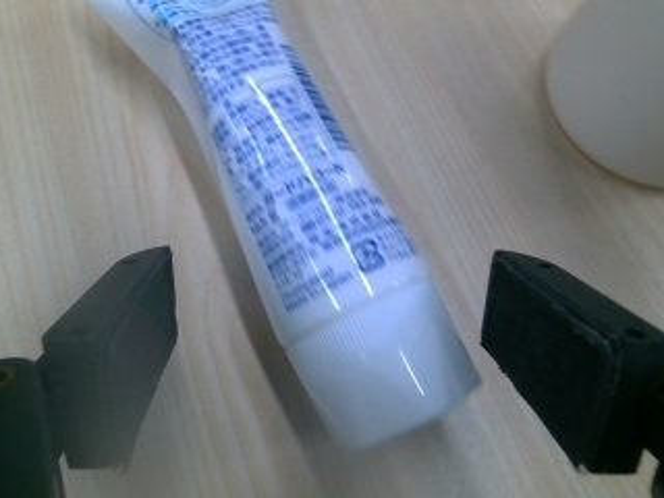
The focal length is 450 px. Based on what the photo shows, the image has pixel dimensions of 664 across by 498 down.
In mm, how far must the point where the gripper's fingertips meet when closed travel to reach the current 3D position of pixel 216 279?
36

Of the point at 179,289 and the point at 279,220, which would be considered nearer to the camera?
the point at 279,220

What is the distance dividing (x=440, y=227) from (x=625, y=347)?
0.260 ft

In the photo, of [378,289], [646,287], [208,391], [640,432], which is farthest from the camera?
[646,287]

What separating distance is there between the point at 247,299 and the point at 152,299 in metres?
0.050

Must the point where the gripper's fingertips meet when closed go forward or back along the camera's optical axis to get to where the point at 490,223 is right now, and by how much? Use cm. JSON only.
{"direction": "forward", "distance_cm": 3.3}

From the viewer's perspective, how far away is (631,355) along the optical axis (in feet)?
0.220

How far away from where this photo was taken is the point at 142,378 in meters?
0.073

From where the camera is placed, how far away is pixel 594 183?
15.3cm

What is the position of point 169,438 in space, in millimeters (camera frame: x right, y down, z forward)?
(-44, 51, 116)

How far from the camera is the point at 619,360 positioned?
0.067 metres

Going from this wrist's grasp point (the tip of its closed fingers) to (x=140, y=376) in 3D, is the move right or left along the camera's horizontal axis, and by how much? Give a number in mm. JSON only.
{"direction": "left", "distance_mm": 30}

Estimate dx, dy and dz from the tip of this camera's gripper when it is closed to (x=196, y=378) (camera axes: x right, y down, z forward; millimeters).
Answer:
(-36, 29, 9)

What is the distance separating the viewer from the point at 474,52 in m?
0.163

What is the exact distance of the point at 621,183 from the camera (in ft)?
0.507

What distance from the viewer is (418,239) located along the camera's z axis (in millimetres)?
141

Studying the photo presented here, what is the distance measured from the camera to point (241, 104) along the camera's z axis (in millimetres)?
100

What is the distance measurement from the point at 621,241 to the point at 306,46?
0.395 feet

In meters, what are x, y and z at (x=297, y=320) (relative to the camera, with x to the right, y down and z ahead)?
(-0.007, 0.015, 0.093)

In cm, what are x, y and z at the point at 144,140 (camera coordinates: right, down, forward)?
(-6.0, -3.5, 13.7)

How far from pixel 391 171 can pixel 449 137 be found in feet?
0.077

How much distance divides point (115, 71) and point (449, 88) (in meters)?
0.112

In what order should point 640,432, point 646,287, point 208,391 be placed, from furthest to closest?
point 646,287
point 208,391
point 640,432

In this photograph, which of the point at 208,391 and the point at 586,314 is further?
the point at 208,391

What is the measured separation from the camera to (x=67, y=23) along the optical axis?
5.75 inches

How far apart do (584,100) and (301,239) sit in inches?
4.07

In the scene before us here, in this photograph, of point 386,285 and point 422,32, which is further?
point 422,32
